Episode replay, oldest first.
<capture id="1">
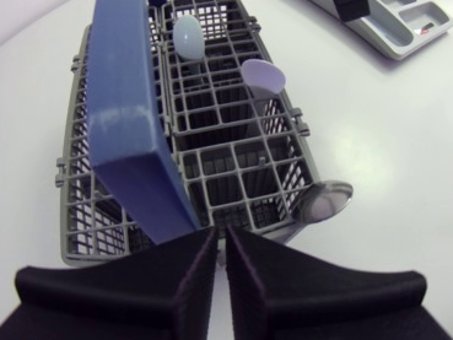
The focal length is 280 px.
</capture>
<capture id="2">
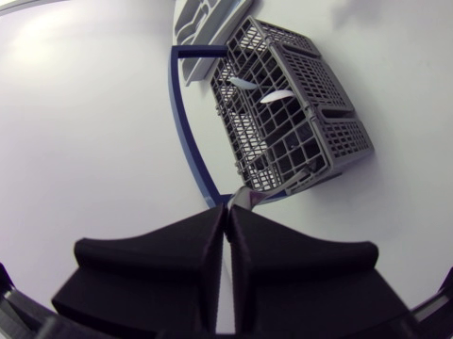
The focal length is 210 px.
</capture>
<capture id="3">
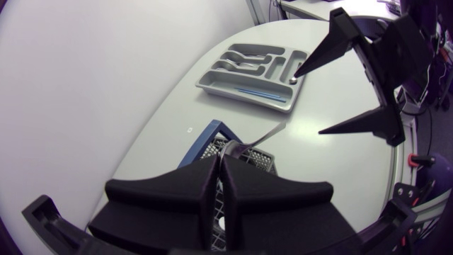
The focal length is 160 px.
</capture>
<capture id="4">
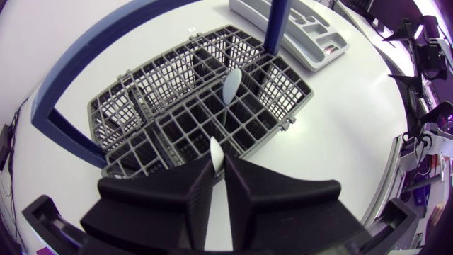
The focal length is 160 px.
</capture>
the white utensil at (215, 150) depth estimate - 10 cm
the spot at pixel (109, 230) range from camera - 3 cm
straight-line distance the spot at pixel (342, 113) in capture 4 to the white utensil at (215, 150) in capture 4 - 34 cm
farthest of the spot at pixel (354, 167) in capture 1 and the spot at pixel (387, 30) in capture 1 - the spot at pixel (387, 30) in capture 1
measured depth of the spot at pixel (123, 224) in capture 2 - 62 cm
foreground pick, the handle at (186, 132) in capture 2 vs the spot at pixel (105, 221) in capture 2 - the handle at (186, 132) in capture 2
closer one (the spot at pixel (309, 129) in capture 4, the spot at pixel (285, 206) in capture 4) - the spot at pixel (285, 206) in capture 4
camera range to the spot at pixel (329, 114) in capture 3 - 36 cm
